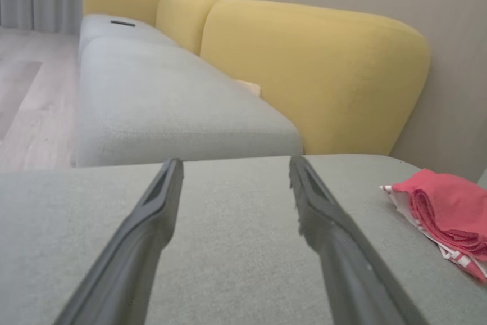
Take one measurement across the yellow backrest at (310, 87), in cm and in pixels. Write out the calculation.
Real span ≈ 43.6 cm
Opposite edges: (303, 143), (321, 8)
Span in the image = sqrt((321 - 303)^2 + (143 - 8)^2) = 136 px
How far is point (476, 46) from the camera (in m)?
0.71
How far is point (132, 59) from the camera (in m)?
0.97
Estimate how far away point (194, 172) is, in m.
0.39
